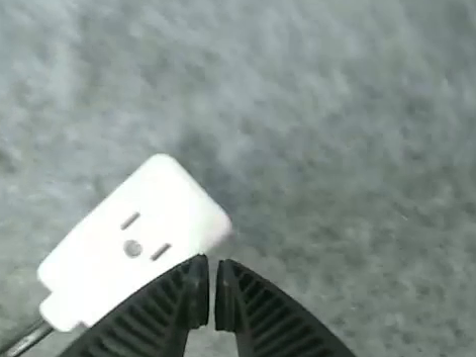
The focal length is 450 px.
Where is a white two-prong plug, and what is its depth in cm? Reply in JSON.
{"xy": [160, 220], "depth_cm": 14.2}
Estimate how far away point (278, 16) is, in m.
0.139
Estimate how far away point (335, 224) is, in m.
0.149
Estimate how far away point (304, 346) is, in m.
0.095
